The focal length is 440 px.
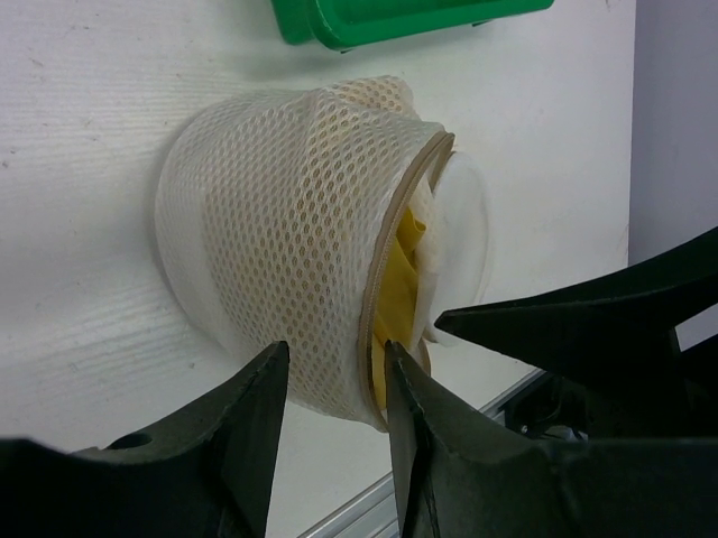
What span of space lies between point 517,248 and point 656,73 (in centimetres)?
39.4

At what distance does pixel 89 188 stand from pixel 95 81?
5.3cm

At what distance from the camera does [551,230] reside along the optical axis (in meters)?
0.515

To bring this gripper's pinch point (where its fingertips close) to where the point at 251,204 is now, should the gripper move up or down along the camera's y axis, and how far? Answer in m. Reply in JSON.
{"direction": "up", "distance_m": 0.052}

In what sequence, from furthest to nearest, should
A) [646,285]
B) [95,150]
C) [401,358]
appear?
[95,150] > [646,285] > [401,358]

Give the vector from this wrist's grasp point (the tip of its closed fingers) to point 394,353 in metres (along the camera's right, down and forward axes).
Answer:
(0.016, -0.001, -0.021)

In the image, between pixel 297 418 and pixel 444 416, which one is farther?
pixel 297 418

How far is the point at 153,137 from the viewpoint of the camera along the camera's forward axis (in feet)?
0.769

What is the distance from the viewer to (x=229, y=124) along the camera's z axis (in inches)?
8.11

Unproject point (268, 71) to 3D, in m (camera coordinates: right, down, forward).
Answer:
(-0.061, -0.126, 0.271)

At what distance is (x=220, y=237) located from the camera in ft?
0.627

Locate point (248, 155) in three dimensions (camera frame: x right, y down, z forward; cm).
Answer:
(-5.1, -5.0, 18.7)

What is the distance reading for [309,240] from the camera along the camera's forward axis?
0.534 feet

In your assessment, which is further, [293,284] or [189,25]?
[189,25]

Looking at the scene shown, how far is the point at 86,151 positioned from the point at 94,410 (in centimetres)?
13.6

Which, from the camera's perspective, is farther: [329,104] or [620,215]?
[620,215]

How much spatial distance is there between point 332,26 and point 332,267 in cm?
14.4

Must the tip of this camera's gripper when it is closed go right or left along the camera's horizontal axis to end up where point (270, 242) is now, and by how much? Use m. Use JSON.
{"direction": "left", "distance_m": 0.030}

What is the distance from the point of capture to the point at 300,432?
0.321 m

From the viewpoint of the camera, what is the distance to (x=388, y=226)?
15.1 cm

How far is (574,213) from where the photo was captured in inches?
21.55

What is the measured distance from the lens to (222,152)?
0.643 feet

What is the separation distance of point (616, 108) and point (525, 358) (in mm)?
541

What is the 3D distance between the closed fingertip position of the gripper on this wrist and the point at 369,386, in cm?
3.2

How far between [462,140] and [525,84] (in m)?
0.118

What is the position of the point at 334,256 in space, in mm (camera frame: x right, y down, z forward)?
(-11, -6, 157)

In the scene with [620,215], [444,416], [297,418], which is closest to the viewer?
[444,416]
